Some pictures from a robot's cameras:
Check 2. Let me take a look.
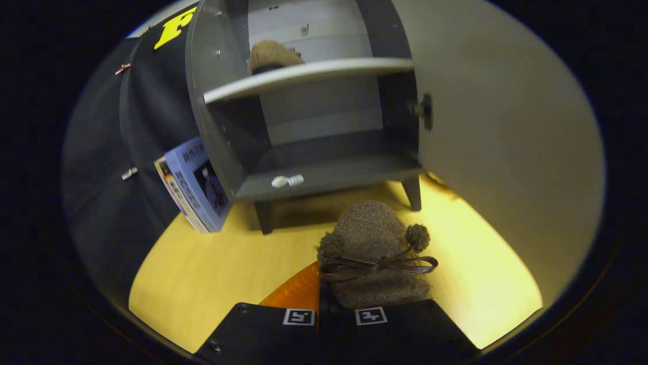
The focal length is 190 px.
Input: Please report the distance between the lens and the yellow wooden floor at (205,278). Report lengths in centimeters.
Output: 27.6 centimeters from the camera.
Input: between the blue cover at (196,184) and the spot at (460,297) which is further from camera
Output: I think the blue cover at (196,184).
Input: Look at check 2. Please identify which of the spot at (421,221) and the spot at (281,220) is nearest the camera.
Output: the spot at (421,221)
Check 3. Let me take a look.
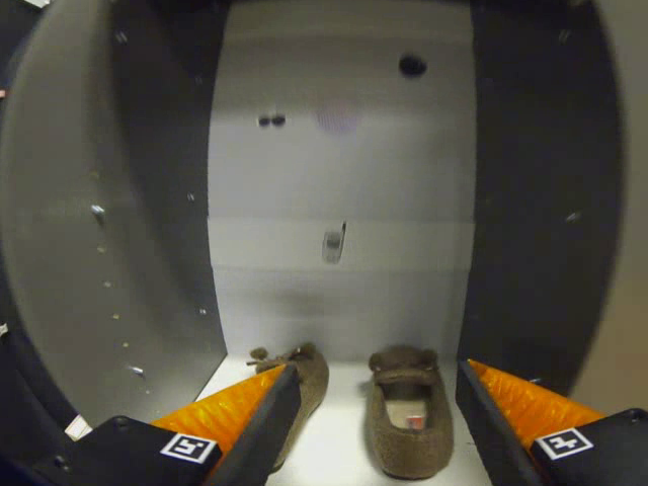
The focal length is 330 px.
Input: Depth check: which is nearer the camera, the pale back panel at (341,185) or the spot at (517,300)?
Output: Going with the spot at (517,300).
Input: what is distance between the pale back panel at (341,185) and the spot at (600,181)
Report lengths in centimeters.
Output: Around 27.4 centimeters, point to point.
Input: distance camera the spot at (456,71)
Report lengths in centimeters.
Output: The depth is 33.0 centimeters.
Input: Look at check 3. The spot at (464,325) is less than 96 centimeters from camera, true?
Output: yes
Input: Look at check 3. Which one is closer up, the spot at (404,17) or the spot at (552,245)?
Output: Closer: the spot at (552,245)
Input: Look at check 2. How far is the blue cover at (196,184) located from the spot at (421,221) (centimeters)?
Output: I get 50.4 centimeters.
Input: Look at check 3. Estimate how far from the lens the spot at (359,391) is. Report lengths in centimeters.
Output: 33.9 centimeters or so.
